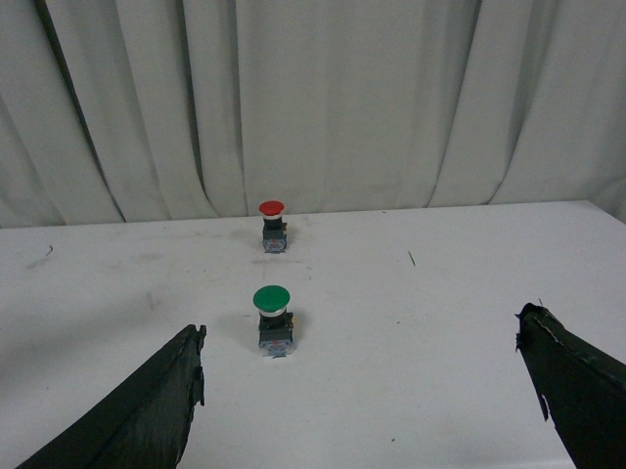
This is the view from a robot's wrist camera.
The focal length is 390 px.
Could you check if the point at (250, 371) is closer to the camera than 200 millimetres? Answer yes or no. No
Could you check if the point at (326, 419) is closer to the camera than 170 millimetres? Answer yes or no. No
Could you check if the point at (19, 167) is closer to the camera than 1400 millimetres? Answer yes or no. Yes
